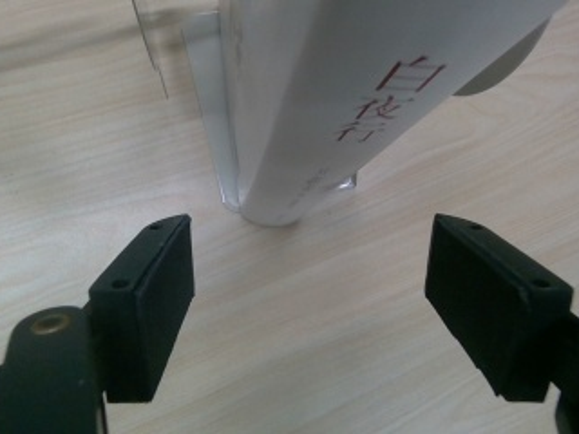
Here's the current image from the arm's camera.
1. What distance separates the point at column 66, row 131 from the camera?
Roughly 0.226 metres.
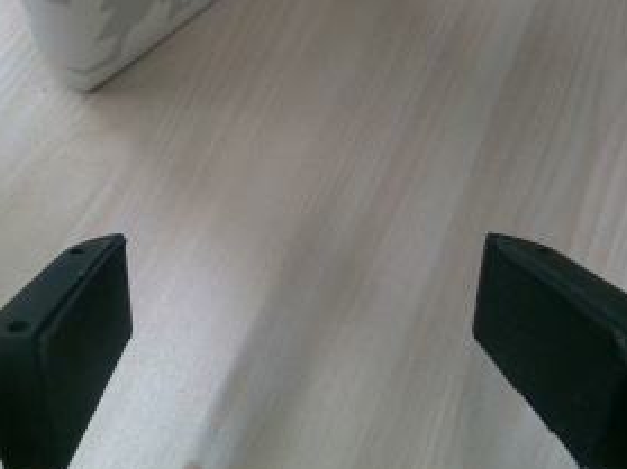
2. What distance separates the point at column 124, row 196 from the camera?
Roughly 0.178 metres.
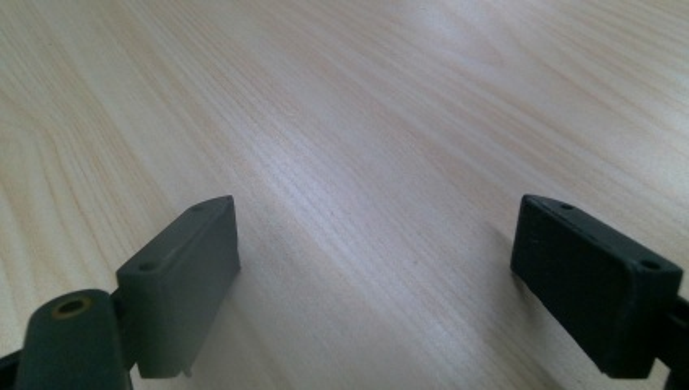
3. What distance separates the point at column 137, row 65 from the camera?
Roughly 0.145 metres.
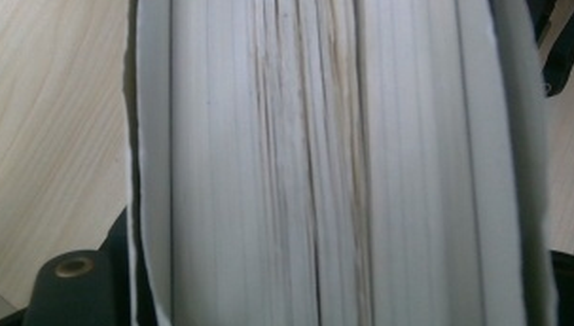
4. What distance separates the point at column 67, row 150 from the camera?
Roughly 0.262 metres.
